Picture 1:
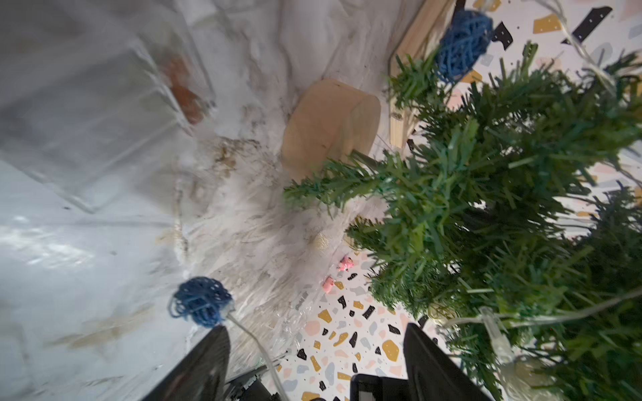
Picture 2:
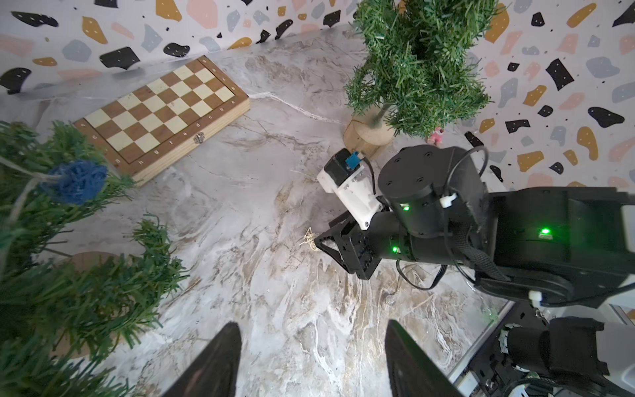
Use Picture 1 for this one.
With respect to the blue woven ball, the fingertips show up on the left side of the frame.
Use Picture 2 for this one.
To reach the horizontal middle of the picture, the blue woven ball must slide right.
